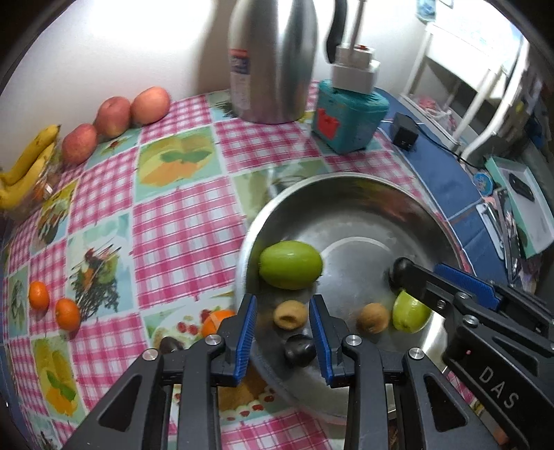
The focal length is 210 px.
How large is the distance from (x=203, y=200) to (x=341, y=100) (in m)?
0.194

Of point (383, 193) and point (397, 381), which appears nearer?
point (397, 381)

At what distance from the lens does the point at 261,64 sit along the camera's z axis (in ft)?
0.653

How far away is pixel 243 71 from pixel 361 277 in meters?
0.290

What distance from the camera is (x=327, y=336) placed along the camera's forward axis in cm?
8.1

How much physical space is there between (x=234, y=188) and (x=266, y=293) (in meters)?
0.121

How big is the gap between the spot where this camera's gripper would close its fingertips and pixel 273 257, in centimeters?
3.9

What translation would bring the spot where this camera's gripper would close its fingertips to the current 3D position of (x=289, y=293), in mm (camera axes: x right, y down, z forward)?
(8, 8, 52)

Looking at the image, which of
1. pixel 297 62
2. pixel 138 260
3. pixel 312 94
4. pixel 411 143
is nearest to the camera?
pixel 138 260

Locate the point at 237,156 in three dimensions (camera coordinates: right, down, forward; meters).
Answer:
(-0.054, -0.109, 0.246)

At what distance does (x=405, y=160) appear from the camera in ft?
0.920

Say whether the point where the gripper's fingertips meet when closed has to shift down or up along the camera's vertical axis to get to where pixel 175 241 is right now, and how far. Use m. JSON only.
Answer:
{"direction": "up", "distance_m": 0.038}

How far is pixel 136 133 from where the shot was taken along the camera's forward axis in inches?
10.56

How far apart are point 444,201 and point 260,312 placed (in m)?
0.311

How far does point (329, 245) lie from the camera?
20.7 cm

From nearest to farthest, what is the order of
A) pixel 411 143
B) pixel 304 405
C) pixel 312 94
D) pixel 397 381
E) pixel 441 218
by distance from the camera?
pixel 397 381, pixel 304 405, pixel 441 218, pixel 411 143, pixel 312 94

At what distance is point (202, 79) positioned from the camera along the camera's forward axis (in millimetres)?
299

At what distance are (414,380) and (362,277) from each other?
0.149 m

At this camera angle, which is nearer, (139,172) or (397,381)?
(397,381)

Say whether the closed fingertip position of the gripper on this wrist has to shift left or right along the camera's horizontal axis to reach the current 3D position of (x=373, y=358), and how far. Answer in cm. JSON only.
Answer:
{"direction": "right", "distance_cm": 3.4}

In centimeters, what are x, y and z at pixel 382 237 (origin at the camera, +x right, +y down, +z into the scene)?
(11.1, -0.7, 21.5)

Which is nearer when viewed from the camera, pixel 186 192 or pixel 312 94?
pixel 186 192

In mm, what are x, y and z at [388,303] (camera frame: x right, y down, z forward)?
(107, 59, 186)

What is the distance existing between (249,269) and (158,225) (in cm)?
12.0

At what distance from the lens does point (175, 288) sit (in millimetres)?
175

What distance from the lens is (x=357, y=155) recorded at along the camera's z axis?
27.1cm

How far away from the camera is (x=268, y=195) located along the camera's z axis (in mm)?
225
